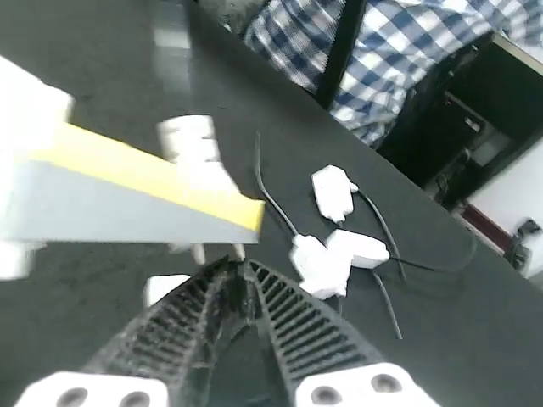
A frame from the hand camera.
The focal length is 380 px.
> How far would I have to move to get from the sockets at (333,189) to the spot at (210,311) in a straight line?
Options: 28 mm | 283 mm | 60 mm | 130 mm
283 mm
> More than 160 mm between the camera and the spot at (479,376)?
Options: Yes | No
Yes
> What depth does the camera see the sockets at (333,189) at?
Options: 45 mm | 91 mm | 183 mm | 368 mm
368 mm
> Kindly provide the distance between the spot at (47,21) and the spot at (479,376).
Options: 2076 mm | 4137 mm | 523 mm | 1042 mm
523 mm
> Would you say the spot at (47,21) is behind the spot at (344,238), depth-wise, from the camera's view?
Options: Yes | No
Yes
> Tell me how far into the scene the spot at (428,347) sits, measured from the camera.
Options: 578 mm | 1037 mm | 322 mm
322 mm
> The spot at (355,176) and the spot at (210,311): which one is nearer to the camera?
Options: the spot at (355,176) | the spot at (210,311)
the spot at (210,311)
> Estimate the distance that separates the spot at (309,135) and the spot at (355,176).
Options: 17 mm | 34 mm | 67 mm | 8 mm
67 mm
